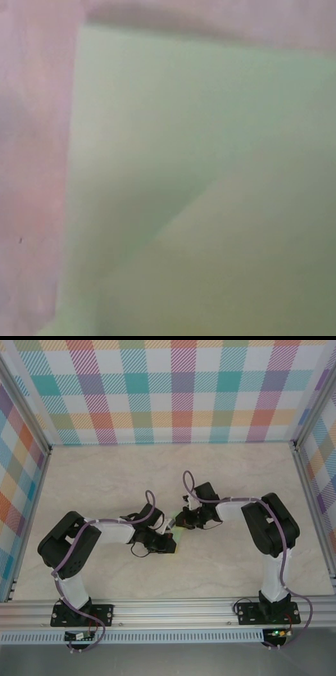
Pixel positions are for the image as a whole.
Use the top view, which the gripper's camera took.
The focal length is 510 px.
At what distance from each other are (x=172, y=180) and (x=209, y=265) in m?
0.014

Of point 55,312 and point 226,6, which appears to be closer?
point 226,6

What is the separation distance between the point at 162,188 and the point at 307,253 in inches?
0.92

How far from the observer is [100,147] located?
0.279 feet

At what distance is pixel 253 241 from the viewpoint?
2.71 inches

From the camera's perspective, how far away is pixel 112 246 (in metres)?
0.087

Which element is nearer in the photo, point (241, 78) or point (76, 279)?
point (241, 78)

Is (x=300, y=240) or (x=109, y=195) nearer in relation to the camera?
(x=300, y=240)

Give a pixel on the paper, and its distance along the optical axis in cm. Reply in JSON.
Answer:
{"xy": [267, 244], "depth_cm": 6.8}

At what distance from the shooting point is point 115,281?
87 mm

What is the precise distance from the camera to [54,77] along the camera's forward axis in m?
0.090

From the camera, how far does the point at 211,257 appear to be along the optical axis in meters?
0.074

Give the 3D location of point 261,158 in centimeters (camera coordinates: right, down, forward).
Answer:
(1.2, -0.1, 6.7)

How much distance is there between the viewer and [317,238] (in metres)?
0.063

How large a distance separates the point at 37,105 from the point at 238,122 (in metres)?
0.043

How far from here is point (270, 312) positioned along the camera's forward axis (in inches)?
2.71

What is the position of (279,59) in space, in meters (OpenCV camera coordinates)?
(0.013, -0.013, 0.063)

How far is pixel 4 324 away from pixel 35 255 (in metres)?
0.026
